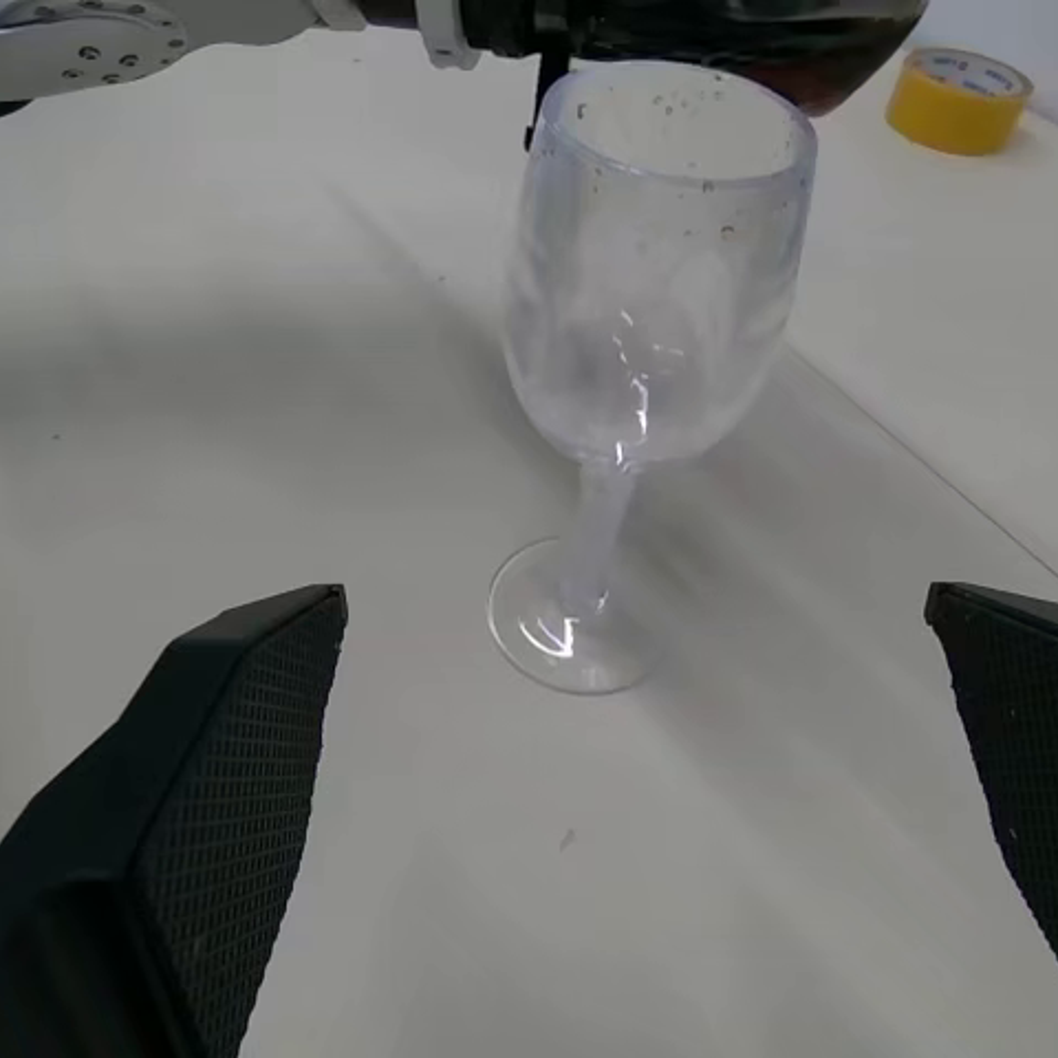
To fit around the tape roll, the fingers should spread 3.6 inches.
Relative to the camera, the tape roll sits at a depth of 24.0 inches.
